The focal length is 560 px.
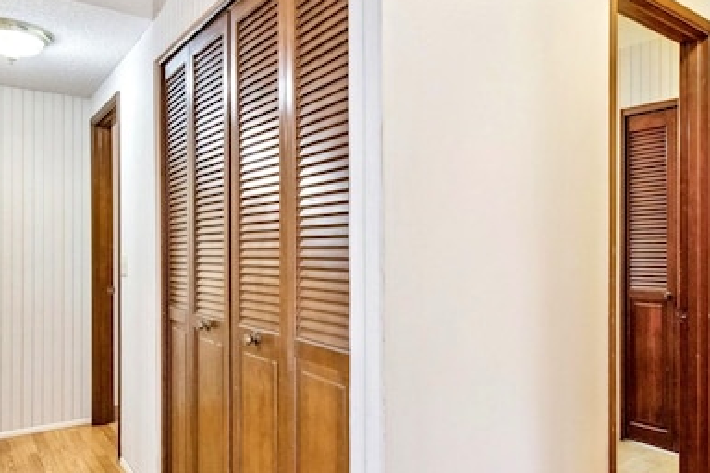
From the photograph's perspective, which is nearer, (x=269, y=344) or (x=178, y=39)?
(x=269, y=344)

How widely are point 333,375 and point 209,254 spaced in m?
0.98

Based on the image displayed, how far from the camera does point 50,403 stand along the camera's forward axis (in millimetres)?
3982

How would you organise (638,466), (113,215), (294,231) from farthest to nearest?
1. (113,215)
2. (638,466)
3. (294,231)

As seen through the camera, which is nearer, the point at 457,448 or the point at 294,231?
the point at 457,448

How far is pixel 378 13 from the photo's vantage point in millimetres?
1264

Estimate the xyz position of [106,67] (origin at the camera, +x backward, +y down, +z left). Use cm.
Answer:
(-345, -103, 151)

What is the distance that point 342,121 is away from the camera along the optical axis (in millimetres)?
1442

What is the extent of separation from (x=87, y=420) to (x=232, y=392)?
2.69 m

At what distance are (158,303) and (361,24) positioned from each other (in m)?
1.86

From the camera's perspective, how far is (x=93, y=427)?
402 cm

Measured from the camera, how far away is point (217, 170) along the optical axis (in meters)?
2.16

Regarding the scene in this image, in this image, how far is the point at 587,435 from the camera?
1683 millimetres

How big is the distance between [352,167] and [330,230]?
213 millimetres

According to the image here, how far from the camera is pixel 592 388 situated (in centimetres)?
171

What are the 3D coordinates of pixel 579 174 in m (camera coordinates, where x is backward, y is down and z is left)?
(-1.68, -0.19, -0.68)

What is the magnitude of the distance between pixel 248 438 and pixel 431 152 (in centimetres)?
119

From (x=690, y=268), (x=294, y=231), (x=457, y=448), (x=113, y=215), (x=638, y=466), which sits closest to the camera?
(x=457, y=448)

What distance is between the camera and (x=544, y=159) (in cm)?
158

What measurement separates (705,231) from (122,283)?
296 centimetres

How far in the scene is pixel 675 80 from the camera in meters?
3.25

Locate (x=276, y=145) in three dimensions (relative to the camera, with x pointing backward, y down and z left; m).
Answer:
(-1.76, -0.29, 0.25)

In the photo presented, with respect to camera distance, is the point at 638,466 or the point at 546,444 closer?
the point at 546,444
